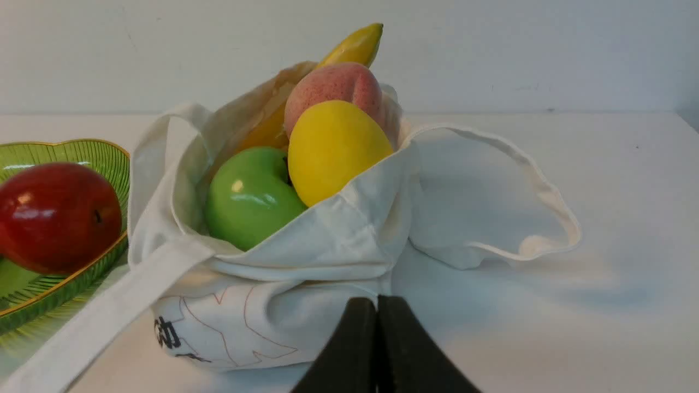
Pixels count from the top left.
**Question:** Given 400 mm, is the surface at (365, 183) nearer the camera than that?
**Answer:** Yes.

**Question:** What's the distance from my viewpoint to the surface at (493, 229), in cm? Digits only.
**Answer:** 39.4

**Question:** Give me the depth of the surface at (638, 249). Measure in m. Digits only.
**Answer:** 0.369

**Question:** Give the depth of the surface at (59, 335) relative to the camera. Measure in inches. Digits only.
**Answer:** 8.0

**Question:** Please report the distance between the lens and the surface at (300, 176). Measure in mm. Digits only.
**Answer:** 250

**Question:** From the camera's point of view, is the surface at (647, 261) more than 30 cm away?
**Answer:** Yes.

